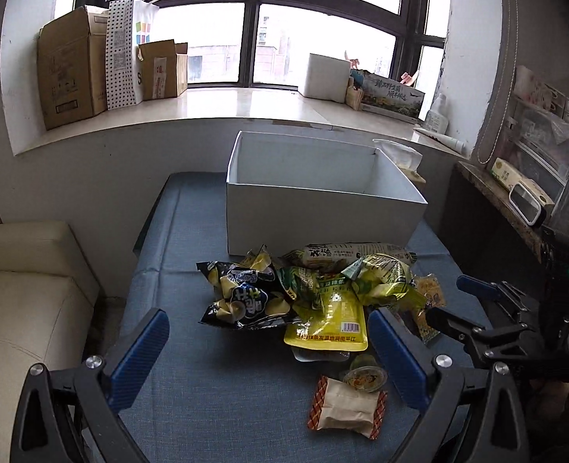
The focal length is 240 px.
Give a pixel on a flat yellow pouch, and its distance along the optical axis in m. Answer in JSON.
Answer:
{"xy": [334, 321], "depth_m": 0.244}

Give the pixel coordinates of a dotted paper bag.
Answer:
(126, 50)

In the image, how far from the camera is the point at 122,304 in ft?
2.63

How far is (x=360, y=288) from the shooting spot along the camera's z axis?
0.26 meters

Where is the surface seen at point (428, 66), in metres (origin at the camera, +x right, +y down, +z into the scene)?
(0.657, -0.745, 0.749)

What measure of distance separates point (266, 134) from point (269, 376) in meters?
0.39

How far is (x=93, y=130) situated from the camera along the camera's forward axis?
39.5 cm

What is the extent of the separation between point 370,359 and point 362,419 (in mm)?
70

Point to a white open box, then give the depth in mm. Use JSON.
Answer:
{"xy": [322, 204], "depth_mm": 298}

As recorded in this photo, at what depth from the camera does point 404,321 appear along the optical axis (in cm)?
29.2

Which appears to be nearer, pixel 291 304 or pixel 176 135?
pixel 291 304

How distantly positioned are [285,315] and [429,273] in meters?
0.29

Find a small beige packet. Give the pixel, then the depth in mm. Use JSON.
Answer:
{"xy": [348, 408], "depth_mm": 184}

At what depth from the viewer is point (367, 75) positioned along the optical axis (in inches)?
27.11

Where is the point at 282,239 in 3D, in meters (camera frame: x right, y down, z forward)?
(-0.003, 0.011, 0.334)

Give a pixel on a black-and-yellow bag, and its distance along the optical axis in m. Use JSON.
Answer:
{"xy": [248, 294], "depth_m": 0.245}

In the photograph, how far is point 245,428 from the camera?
174 millimetres

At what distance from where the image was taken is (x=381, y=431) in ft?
0.58

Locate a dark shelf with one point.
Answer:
(489,186)

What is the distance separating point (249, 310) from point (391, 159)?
45.3cm

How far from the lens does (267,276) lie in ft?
0.87

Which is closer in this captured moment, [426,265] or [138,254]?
[426,265]

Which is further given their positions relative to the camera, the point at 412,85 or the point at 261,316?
the point at 412,85
